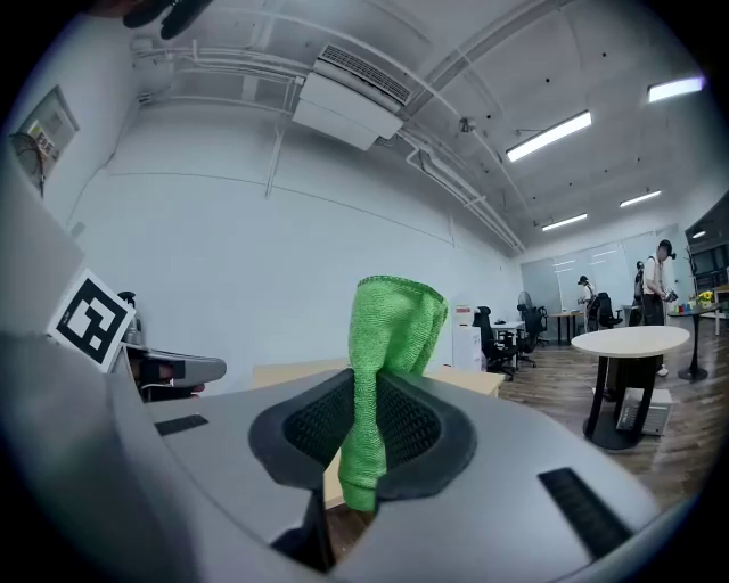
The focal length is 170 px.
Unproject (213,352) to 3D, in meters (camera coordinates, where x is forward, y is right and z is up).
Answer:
(0.901, -1.041, -0.473)

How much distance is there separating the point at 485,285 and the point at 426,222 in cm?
203.7

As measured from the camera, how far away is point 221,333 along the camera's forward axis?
0.962 m

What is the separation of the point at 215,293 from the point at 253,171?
1131 mm

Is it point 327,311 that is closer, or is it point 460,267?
point 327,311

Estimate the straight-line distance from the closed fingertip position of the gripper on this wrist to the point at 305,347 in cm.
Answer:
129.9

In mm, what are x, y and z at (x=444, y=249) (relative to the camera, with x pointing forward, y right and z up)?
(2593, 1259, 534)

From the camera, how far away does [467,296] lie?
2689mm

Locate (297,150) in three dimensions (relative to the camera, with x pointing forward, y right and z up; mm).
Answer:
(1546, -750, 1456)

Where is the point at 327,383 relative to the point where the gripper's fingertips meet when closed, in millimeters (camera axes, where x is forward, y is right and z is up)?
(-23, -14, -1)

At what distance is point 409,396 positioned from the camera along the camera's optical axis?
0.071m

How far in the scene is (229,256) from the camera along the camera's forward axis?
1083mm

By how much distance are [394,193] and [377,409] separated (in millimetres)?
2526

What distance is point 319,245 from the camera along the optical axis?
1493mm

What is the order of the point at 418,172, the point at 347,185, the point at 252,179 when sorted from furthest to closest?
the point at 418,172 > the point at 347,185 > the point at 252,179

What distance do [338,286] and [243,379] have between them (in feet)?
3.439

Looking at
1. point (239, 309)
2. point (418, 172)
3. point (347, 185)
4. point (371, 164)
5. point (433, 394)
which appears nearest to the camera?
point (433, 394)

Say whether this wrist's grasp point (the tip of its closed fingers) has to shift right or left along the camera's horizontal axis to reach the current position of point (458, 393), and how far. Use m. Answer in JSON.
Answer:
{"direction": "right", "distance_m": 0.051}

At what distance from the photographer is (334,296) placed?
4.801 ft

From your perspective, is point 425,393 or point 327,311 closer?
point 425,393

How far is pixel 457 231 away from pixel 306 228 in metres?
2.750

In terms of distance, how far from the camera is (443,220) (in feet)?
9.123

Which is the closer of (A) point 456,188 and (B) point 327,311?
(B) point 327,311

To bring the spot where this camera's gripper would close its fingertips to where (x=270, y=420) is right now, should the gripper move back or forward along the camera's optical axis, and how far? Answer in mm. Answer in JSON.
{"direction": "back", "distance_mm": 61}

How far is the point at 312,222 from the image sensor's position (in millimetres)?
1497

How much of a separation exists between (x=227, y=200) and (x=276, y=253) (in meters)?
0.635

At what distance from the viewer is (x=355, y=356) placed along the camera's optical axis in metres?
0.102
